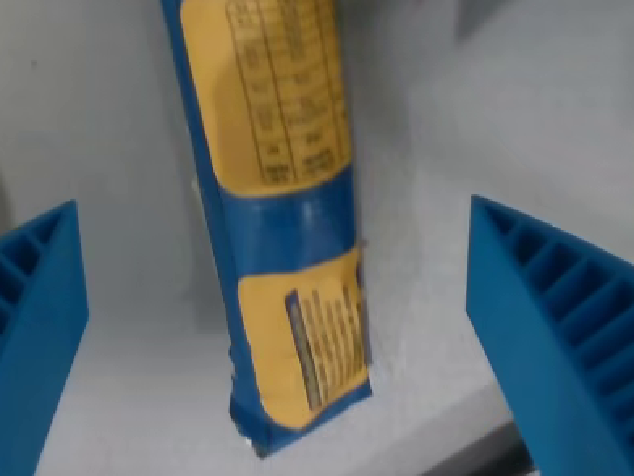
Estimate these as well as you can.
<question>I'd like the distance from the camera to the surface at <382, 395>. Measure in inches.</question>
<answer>11.6 in.</answer>
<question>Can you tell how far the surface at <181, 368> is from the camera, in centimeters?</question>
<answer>28.7 cm.</answer>
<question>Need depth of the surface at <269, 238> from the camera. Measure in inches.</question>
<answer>9.3 in.</answer>
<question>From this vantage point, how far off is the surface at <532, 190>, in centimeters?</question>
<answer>26.3 cm.</answer>
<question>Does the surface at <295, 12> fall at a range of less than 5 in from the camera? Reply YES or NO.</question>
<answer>NO.</answer>
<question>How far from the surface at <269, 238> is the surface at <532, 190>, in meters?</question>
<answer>0.076 m.</answer>
